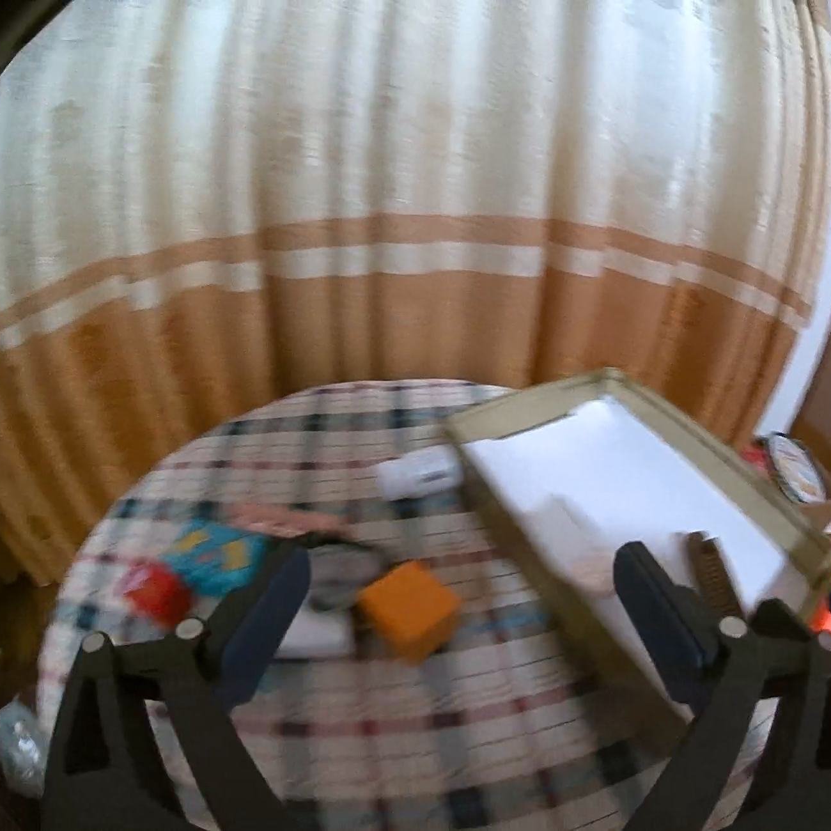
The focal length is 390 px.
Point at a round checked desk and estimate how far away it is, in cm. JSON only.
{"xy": [369, 716], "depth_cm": 16.6}
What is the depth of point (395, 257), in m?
0.376
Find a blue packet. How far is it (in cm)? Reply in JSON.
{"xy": [222, 557], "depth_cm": 20.2}
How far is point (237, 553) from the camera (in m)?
0.206
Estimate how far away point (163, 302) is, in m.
0.343
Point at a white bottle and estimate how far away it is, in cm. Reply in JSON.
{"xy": [417, 473], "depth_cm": 28.2}
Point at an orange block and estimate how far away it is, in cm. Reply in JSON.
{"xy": [408, 608], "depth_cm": 18.6}
